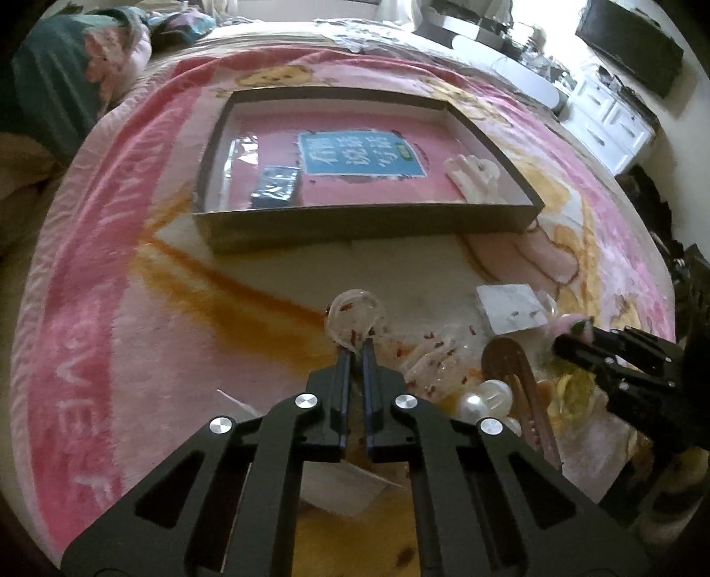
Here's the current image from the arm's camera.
quick q: the spot at pixel (138,358) farther from cam than the spot at pixel (182,127)? no
In the actual world, the spot at pixel (182,127) is how far from the spot at pixel (138,358)? Answer in centimetres. Number only. 28.9
So how far is the spot at pixel (288,271) from the spot at pixel (251,185)? Answer in centimetres. Number only. 9.4
